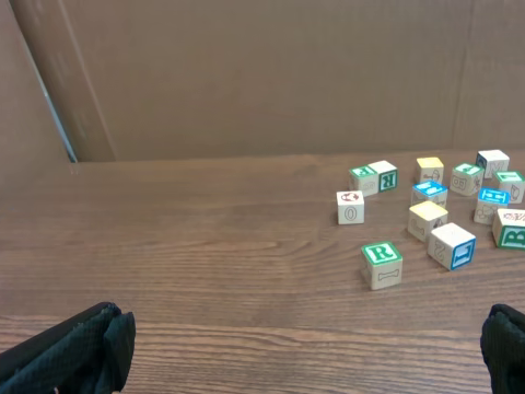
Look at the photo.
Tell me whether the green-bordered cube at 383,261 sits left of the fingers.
no
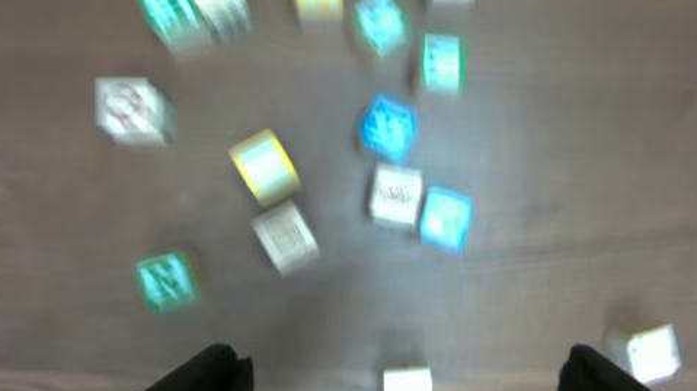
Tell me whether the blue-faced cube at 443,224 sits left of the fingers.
no
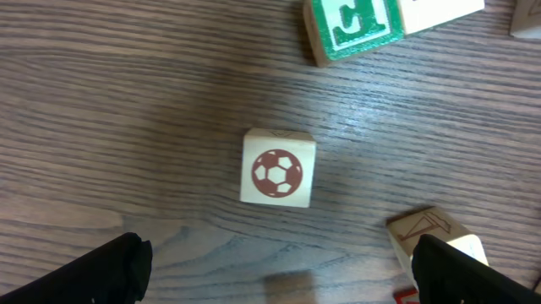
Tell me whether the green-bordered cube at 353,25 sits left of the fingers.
no
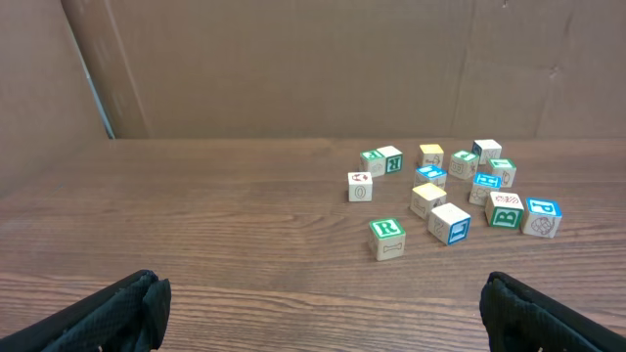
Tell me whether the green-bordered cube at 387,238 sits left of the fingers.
no
